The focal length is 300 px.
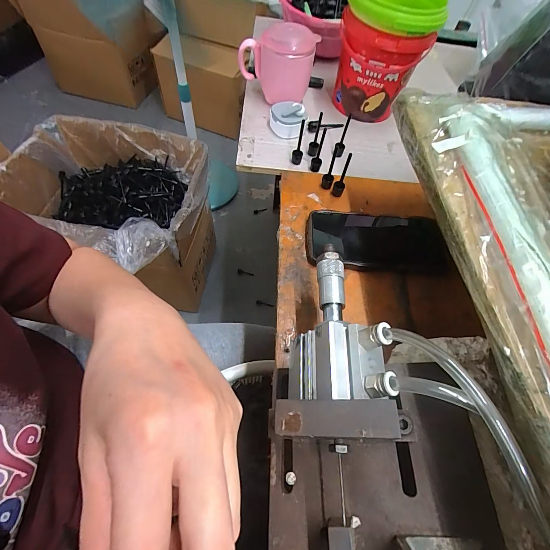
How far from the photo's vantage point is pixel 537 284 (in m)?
0.164

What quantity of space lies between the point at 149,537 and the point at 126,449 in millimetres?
29

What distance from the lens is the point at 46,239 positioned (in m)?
0.255

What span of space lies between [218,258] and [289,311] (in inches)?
35.98

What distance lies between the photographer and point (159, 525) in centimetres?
10.3

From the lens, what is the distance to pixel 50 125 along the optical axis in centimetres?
83.6

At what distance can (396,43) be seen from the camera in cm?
37.8

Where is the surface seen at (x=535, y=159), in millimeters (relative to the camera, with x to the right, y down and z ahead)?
(224, -100, 246)

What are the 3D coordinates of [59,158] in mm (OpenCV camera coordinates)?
(-604, -330, 861)

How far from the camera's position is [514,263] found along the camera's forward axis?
0.573 feet

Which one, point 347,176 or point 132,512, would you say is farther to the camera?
point 347,176

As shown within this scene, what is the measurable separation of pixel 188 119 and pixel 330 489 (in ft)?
3.962

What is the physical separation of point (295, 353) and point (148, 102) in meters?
1.784

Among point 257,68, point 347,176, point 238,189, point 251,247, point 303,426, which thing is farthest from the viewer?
point 238,189

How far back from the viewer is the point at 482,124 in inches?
9.52

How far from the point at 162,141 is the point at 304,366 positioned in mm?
838

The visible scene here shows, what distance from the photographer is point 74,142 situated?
89.8 centimetres

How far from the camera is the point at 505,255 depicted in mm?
181

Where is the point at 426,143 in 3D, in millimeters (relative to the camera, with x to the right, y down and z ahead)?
(131, -114, 252)

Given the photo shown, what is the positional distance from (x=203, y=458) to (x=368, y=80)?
0.505 m

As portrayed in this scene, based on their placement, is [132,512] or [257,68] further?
[257,68]

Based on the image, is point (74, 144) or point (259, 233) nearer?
point (74, 144)

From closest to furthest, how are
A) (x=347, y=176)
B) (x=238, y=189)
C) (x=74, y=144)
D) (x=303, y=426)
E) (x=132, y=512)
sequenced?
(x=132, y=512)
(x=303, y=426)
(x=347, y=176)
(x=74, y=144)
(x=238, y=189)
